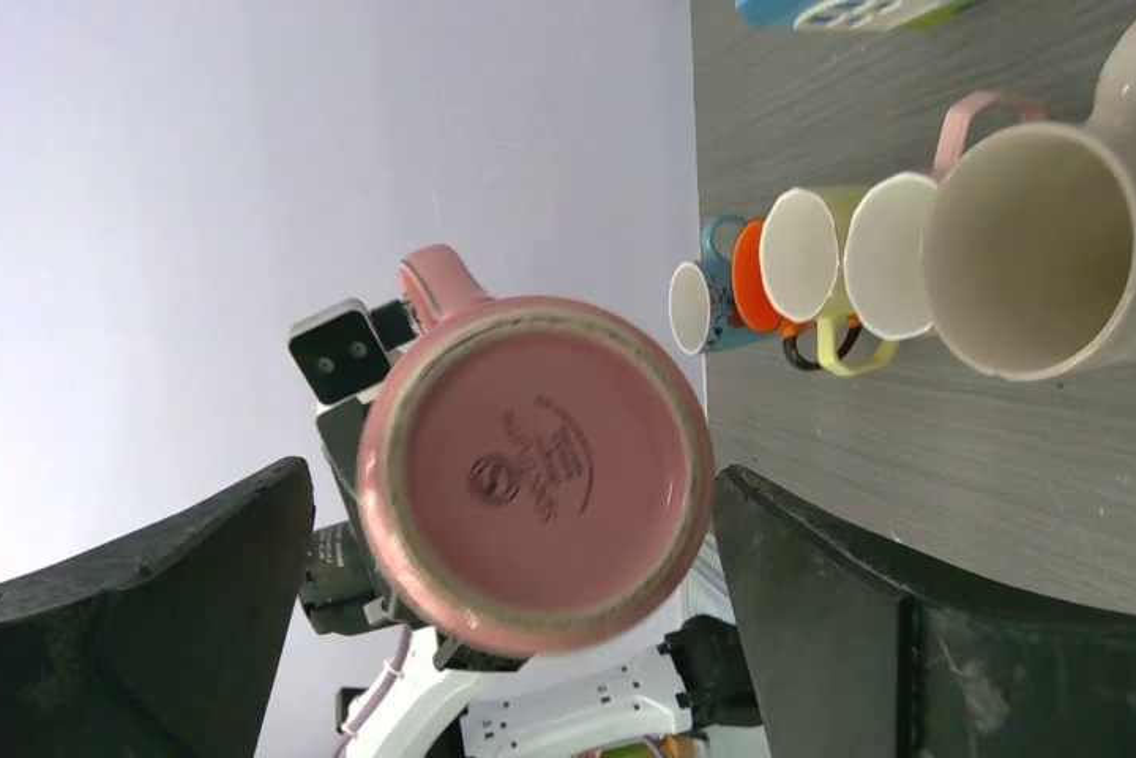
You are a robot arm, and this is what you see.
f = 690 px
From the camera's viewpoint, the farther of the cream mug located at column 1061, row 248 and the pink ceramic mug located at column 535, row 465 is the cream mug.
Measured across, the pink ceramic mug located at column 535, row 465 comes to 8.0 cm.
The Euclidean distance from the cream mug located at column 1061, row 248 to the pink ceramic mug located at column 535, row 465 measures 27.7 cm.
